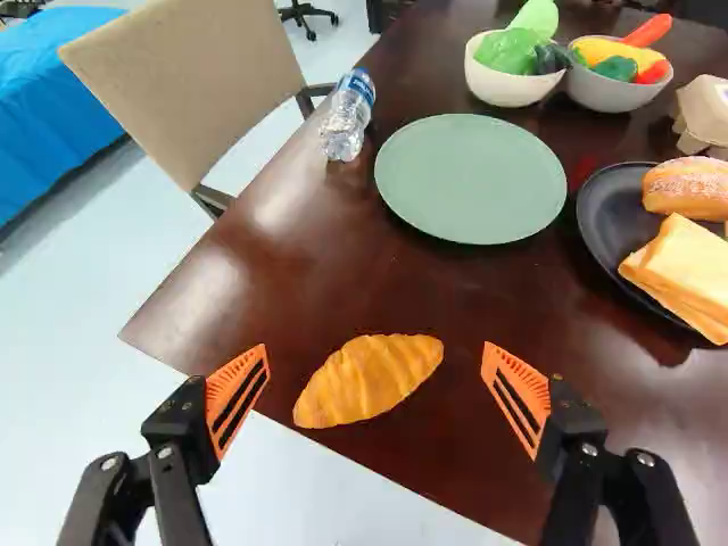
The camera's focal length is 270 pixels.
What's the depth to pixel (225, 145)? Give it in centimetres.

65.4 centimetres or so.

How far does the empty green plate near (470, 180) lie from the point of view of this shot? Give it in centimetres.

38.4 centimetres from the camera.

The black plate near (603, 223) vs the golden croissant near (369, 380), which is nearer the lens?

The golden croissant is closer.

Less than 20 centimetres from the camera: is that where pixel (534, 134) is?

nope

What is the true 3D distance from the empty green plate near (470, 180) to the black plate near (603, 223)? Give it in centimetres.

17.3 centimetres or so.

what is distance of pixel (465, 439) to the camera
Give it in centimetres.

23.8 centimetres, roughly.

